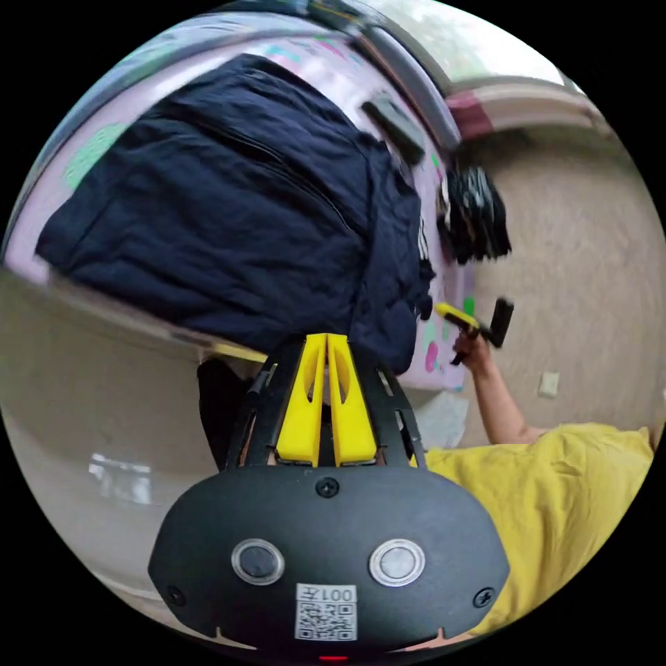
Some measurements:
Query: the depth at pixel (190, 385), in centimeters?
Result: approximately 75.3 cm
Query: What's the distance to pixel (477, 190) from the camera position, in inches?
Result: approximately 20.8 in
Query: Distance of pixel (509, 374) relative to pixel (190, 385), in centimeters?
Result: approximately 157.2 cm
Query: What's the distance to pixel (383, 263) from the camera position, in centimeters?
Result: approximately 35.0 cm
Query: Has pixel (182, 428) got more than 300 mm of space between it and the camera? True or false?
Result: true
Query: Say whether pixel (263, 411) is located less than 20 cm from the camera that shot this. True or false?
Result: true
